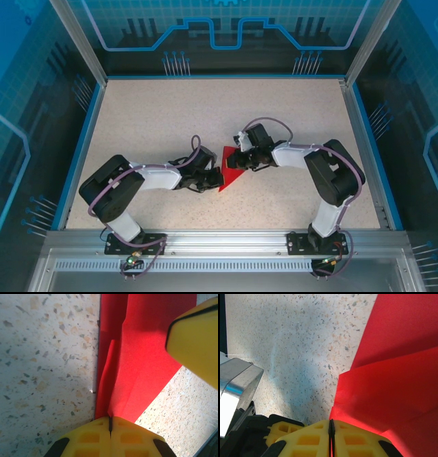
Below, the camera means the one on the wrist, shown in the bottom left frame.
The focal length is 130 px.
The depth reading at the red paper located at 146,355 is 10 cm.
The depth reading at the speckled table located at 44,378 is 6 cm.
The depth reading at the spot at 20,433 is 6 cm.
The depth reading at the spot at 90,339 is 7 cm.
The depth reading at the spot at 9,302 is 5 cm.
